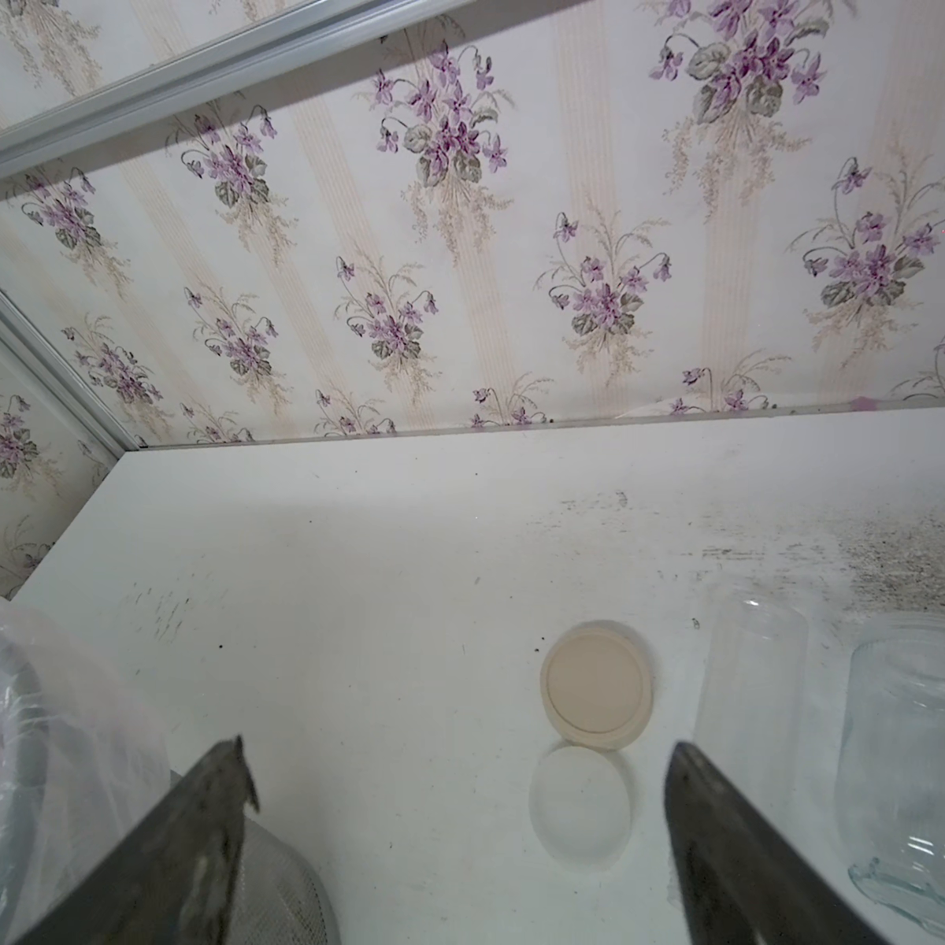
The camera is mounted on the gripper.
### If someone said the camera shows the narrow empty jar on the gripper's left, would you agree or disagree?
disagree

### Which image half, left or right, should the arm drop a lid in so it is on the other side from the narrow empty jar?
left

